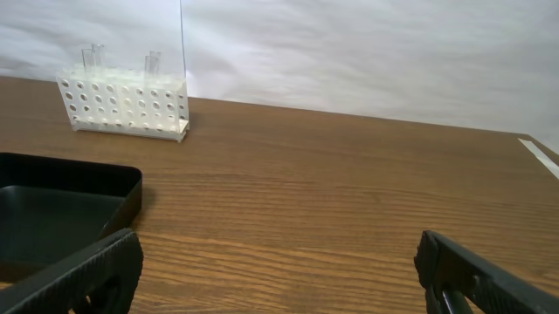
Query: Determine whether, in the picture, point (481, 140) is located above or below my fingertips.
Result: above
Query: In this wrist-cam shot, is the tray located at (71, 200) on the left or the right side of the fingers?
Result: left
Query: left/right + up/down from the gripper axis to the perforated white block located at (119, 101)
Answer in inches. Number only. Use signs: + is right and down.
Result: -10.1, 2.3
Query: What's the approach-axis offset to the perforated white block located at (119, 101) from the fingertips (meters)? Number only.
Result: 0.358
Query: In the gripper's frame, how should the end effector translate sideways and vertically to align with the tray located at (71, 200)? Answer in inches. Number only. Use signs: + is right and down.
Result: -9.8, 5.0
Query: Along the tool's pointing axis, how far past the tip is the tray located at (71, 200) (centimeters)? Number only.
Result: 19.5
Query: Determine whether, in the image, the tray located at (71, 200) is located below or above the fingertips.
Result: above
